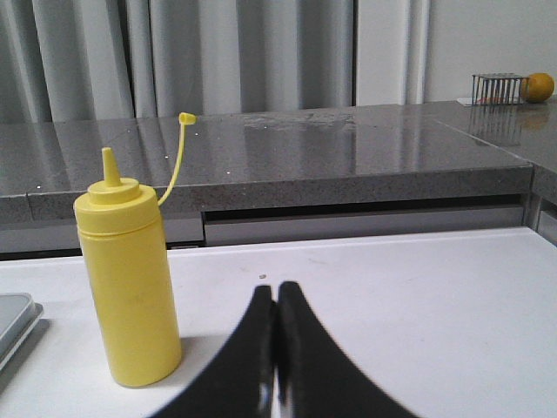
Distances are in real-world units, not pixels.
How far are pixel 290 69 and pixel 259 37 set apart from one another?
12.0 centimetres

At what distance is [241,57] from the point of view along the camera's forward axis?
1.132 m

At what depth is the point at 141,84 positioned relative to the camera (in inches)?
44.57

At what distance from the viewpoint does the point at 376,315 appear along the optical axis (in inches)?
17.39

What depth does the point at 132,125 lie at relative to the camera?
104.1cm

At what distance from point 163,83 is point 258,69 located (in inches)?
10.20

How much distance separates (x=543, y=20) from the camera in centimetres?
109.4

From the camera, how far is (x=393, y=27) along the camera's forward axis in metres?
1.088

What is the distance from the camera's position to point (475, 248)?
0.566m

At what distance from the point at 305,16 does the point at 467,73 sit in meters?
0.452

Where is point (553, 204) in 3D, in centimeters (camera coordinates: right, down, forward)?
(36.7, 0.7, 57.0)

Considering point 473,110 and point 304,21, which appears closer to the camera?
point 473,110

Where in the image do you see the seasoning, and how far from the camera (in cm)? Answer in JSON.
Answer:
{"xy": [129, 286], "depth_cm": 33.2}

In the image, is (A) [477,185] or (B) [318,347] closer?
(B) [318,347]

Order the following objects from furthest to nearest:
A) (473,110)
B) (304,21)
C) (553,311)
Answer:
(304,21), (473,110), (553,311)

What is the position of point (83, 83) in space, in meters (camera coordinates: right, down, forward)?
(-0.520, -0.314, 1.172)

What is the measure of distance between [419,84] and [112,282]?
1.007 m

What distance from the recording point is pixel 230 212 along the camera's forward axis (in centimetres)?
61.6
